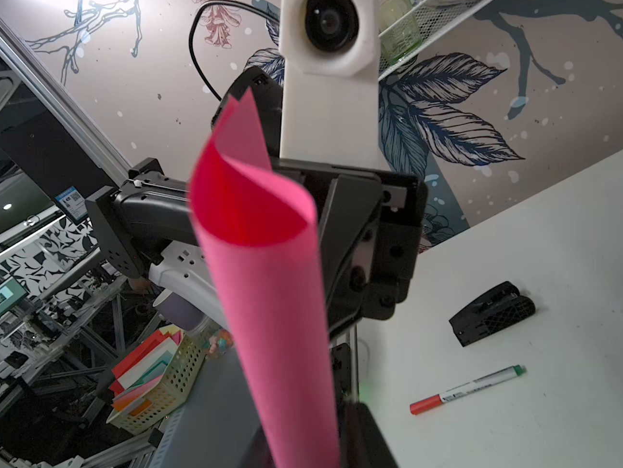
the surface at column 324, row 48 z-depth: 12.6 centimetres
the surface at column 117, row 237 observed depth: 37.2 centimetres
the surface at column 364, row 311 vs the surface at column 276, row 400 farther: The surface at column 364, row 311
